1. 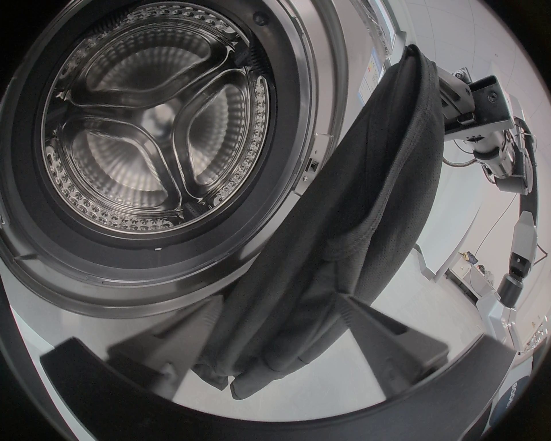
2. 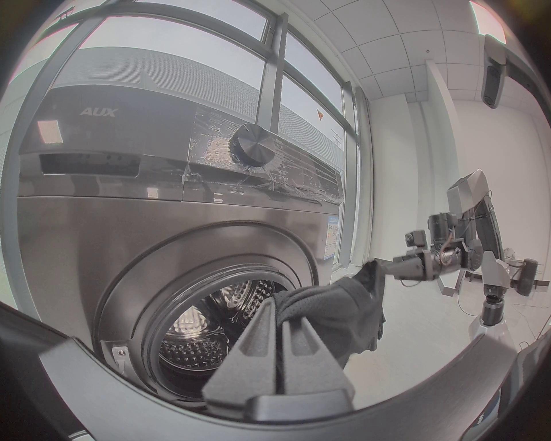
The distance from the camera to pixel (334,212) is 37.5 cm.
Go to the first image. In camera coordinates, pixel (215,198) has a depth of 44.1 cm.
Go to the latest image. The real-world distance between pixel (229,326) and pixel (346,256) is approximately 188.3 cm.
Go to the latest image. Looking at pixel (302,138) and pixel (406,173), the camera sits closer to pixel (302,138).
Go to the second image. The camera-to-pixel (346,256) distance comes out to 195.6 cm.
